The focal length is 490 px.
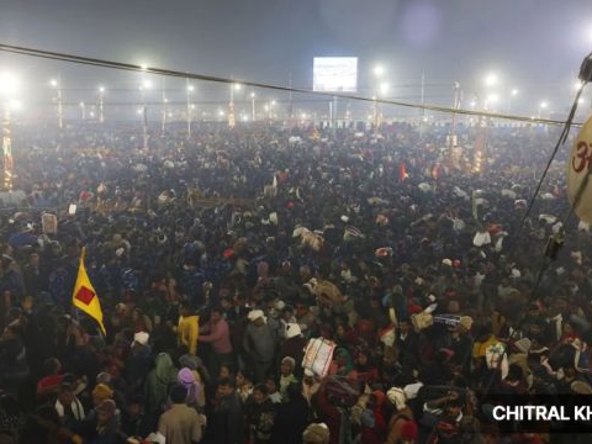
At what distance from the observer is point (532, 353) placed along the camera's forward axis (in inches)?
241

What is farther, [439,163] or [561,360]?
[439,163]

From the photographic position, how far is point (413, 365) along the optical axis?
20.2 feet

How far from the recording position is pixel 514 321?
25.4 feet

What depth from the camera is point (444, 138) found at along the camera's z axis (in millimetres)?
34244

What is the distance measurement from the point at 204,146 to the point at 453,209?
20.4m

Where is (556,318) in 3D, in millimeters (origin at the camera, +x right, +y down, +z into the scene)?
(3918, 1454, 7253)

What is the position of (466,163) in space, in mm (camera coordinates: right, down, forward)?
(10277, -3526, 29232)

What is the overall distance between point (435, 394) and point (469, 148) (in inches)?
1126

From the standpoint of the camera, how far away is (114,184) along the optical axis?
62.9 ft

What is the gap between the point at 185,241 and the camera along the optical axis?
429 inches

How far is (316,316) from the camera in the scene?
7.27 m

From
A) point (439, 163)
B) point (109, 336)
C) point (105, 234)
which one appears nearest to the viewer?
point (109, 336)

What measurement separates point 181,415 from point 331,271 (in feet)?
14.8

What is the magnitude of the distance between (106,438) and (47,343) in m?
2.59

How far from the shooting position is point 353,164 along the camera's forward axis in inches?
814

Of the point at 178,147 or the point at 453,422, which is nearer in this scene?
the point at 453,422

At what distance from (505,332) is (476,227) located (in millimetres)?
5683

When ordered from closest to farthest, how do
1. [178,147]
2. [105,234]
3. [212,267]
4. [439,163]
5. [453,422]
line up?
[453,422] < [212,267] < [105,234] < [439,163] < [178,147]

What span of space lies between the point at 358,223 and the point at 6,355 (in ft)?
25.7

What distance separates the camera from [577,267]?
30.4 feet

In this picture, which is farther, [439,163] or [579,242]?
[439,163]

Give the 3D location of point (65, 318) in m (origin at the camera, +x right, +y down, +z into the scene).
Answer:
(-3.24, 1.37, 7.06)
